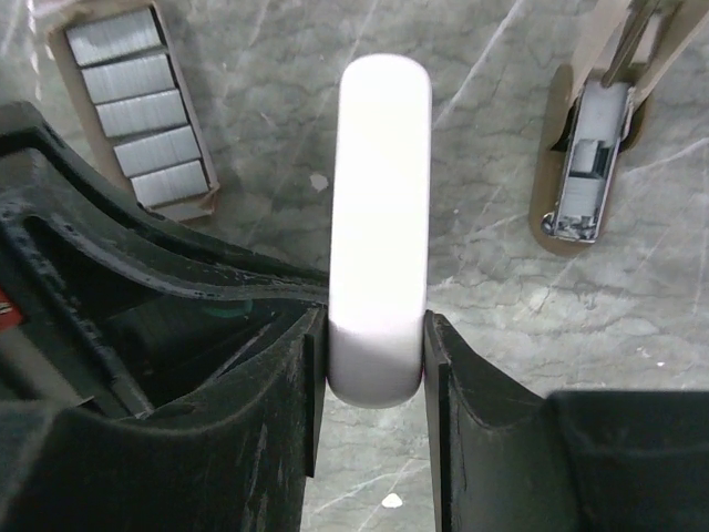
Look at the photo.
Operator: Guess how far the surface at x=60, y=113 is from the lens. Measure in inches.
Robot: 8.0 inches
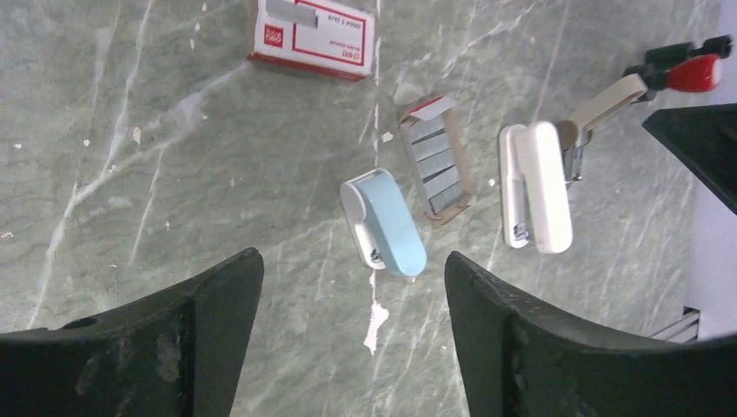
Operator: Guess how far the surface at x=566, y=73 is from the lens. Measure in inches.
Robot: 14.0 inches
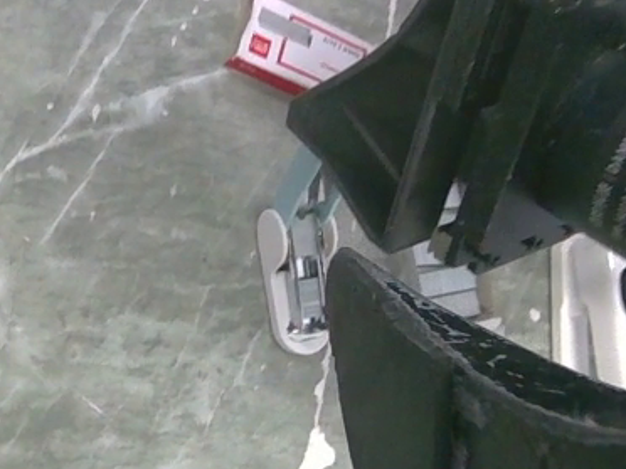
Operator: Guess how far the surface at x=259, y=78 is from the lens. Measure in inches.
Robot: 13.5 inches
